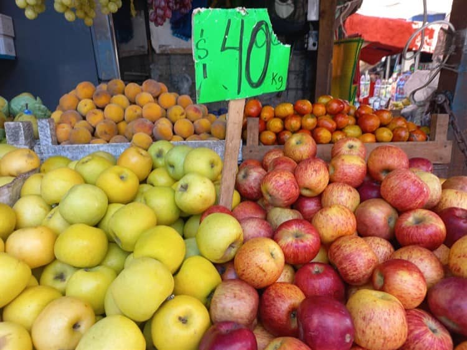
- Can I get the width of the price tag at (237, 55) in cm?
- 17.3 centimeters
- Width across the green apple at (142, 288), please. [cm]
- 7.3 centimeters
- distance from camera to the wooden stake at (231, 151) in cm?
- 60.1 centimeters
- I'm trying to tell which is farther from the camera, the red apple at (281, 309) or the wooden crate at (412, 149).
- the wooden crate
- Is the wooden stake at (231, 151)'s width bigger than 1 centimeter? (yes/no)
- yes
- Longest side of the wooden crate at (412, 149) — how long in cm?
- 56.1 centimeters
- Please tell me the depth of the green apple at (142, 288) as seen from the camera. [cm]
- 43.0 centimeters
